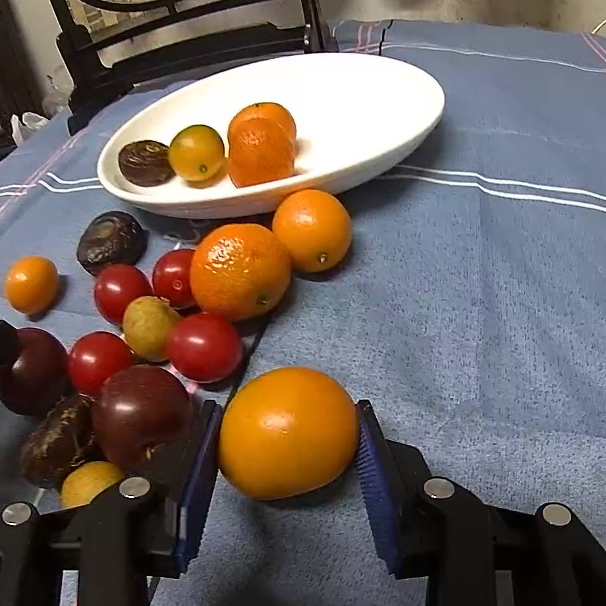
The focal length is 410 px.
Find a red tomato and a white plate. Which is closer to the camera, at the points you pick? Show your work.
Red tomato: pixel (203, 346), depth ≈ 15.1 cm
White plate: pixel (364, 111), depth ≈ 28.9 cm
Comparison: 15.1 < 28.9
Answer: red tomato
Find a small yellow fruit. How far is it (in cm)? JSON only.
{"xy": [93, 477], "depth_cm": 12.0}
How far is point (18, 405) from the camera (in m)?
0.152
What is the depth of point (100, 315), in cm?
20.6
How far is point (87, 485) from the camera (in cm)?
11.7
